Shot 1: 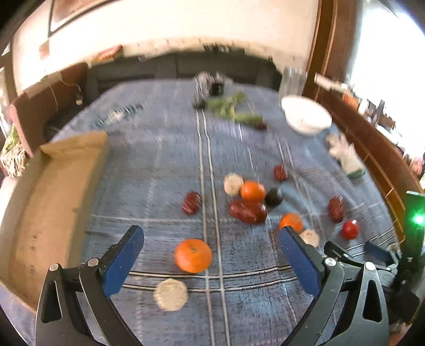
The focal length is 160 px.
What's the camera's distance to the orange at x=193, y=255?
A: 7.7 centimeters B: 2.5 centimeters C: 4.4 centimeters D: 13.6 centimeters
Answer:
D
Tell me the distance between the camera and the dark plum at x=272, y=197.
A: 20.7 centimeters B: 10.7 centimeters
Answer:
A
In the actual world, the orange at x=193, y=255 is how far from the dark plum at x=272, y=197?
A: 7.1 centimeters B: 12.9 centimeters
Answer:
B
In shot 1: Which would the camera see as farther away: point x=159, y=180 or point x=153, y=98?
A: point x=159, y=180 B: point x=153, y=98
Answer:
B
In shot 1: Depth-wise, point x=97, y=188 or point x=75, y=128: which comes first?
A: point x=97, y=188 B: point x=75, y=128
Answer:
A
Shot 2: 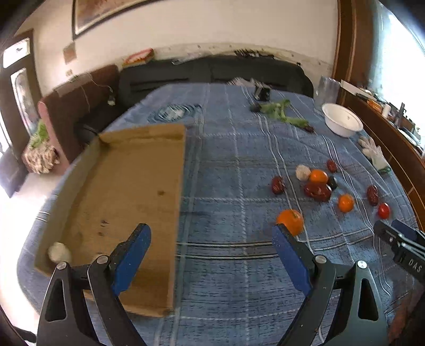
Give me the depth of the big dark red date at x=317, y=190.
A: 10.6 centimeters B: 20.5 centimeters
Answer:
B
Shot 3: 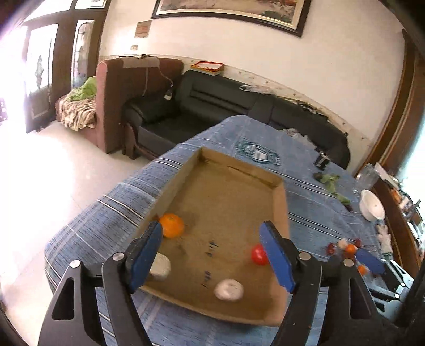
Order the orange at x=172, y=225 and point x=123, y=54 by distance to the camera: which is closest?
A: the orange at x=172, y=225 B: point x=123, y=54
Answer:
A
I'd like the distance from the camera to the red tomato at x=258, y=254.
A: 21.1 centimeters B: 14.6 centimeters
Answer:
A
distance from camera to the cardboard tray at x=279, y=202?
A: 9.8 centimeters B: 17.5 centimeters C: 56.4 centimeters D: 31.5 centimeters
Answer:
D
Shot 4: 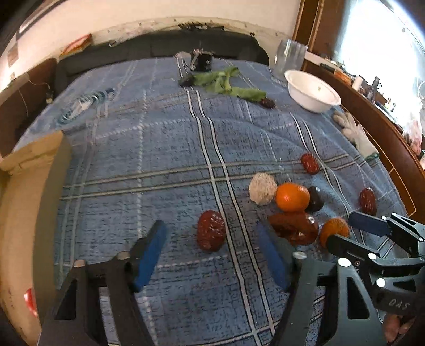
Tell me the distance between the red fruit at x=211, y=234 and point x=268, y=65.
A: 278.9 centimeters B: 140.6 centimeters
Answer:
B
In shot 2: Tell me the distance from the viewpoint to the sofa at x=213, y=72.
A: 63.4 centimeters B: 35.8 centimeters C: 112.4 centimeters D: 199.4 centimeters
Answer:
C
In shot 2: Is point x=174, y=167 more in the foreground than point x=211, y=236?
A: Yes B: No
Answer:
B
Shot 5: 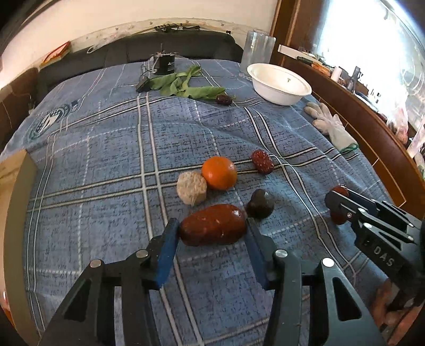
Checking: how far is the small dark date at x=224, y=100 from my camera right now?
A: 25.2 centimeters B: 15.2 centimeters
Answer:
A
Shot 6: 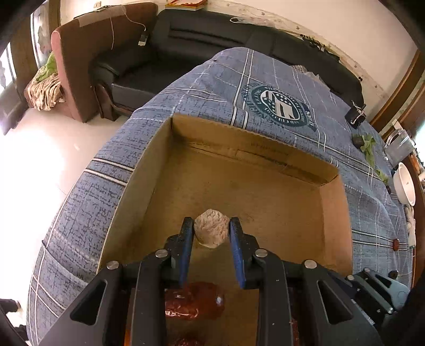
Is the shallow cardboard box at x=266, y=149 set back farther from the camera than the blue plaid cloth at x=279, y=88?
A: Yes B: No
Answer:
B
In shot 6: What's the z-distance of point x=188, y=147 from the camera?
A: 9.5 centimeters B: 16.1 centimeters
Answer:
B
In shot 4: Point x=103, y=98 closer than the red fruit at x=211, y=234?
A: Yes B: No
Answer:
B
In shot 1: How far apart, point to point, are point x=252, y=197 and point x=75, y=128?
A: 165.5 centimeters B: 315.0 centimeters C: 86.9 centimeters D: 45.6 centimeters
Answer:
D
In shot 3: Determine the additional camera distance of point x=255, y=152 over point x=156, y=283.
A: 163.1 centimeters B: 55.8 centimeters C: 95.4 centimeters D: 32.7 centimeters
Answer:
D
